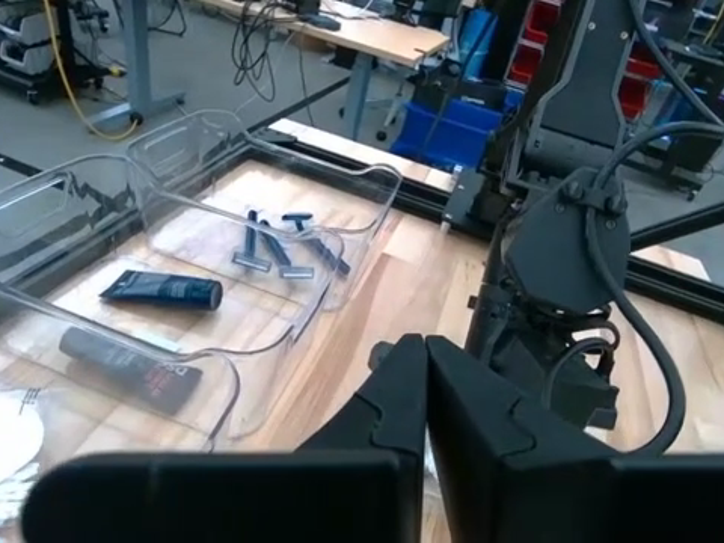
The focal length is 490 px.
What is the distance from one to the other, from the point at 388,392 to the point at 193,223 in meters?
0.541

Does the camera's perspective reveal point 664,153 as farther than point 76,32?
Yes

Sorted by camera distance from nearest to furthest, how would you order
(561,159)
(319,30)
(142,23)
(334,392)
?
1. (561,159)
2. (334,392)
3. (319,30)
4. (142,23)

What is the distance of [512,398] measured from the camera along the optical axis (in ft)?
0.240

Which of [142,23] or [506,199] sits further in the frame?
[142,23]

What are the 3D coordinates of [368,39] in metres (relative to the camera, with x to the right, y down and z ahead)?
(0.027, -0.904, 1.906)

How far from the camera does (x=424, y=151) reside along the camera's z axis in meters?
2.576

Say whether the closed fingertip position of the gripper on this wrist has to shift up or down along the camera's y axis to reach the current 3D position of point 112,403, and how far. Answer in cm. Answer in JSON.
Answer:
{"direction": "down", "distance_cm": 8.0}

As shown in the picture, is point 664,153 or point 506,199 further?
point 664,153

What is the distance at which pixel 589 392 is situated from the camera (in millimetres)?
272

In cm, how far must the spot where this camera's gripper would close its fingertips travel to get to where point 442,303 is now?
44.7

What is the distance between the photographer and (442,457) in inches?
3.47

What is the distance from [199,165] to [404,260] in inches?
11.06

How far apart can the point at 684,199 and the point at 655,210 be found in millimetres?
462

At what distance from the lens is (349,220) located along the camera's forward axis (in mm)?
653

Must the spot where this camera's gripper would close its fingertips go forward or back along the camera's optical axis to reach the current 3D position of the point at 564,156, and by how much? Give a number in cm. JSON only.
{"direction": "forward", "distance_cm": 21.1}

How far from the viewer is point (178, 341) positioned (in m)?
0.433

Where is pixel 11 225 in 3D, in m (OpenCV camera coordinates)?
(-0.275, -0.036, 0.391)

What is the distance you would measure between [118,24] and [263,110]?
1.386m

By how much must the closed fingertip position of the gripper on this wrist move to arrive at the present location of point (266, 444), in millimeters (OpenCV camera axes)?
(-86, 110, 261)

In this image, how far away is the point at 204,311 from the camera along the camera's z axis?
46.7 cm

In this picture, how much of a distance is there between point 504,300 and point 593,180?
94 mm

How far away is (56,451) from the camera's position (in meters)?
0.334

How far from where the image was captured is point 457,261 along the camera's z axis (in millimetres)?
627

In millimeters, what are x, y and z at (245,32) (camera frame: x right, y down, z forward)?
(-484, -992, 2043)

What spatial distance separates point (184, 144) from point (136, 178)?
0.102m

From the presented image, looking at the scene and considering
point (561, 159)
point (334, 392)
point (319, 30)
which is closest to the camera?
point (561, 159)
